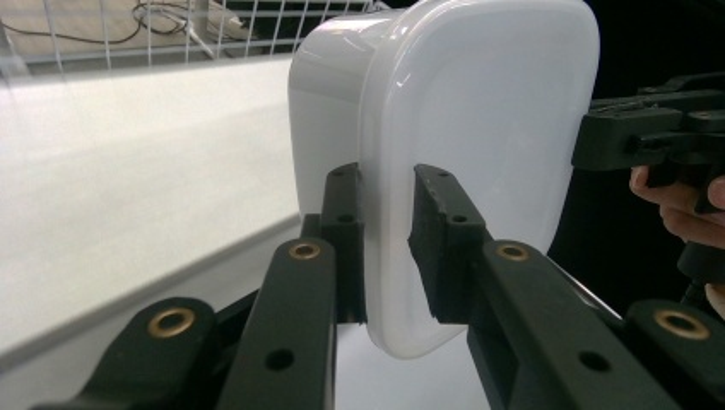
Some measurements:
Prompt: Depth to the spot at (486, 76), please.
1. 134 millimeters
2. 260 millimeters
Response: 1

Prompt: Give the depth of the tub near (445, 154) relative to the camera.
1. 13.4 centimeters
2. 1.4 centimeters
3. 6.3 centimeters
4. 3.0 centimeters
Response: 1

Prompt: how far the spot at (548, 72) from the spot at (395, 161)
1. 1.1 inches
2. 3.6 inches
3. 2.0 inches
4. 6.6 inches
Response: 2

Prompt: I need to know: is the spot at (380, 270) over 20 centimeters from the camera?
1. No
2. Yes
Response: 1

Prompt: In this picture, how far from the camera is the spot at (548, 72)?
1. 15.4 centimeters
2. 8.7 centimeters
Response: 1

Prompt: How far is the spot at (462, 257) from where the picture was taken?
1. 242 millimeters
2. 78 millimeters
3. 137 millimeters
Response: 2

